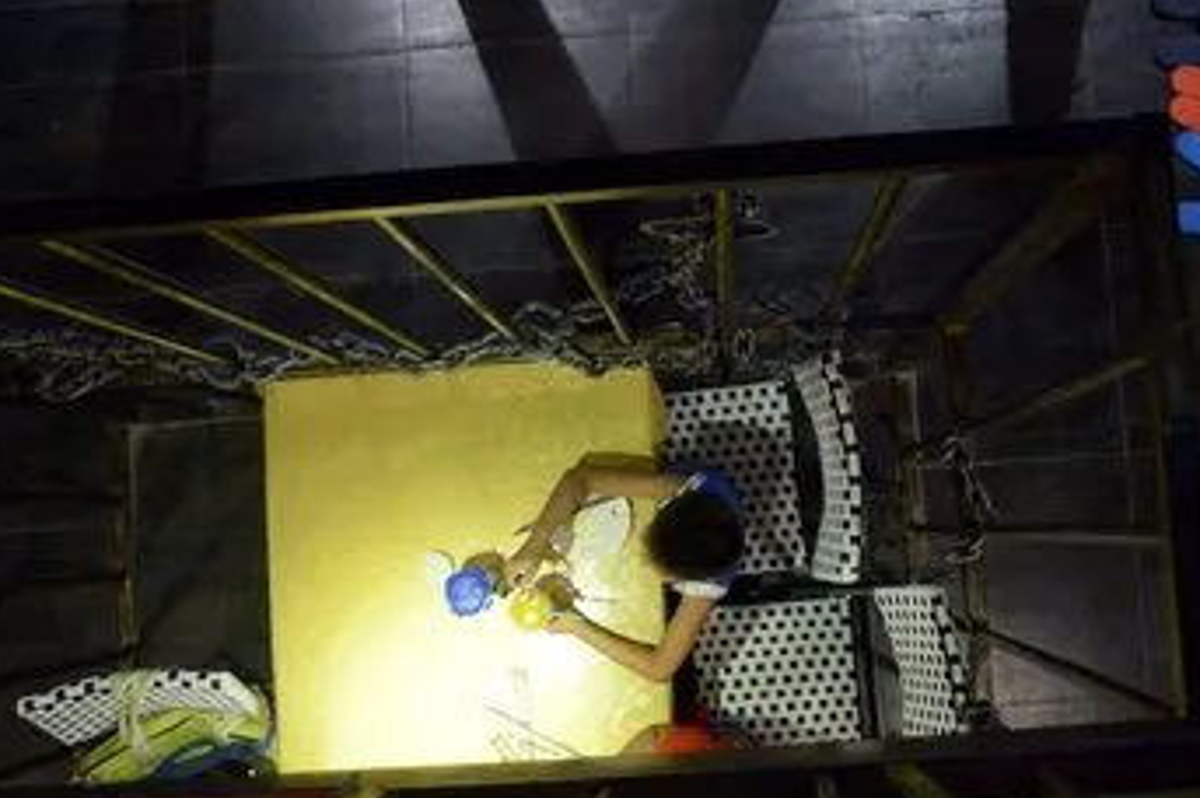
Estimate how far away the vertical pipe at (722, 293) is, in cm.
188.5
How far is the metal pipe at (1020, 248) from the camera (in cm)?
169.3
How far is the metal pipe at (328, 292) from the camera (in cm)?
178.4
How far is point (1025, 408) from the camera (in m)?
1.958
